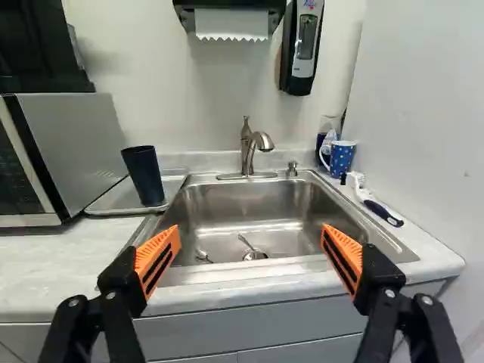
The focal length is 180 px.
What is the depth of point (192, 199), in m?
0.704
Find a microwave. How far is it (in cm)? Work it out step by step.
Location: (63, 141)
Edges: (63, 93), (63, 222)
Apparent size = 222 - 93 = 129 px
Actual size ≈ 31.7 cm
Depth = focal length * actual size / apparent size = 180 * 31.7 / 129 = 44.2 cm
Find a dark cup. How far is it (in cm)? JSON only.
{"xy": [140, 159], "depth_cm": 49.6}
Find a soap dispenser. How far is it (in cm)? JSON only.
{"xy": [244, 147], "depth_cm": 70.1}
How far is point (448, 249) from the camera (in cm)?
38.3
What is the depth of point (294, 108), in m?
0.773
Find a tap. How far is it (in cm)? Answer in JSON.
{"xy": [259, 140], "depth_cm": 52.6}
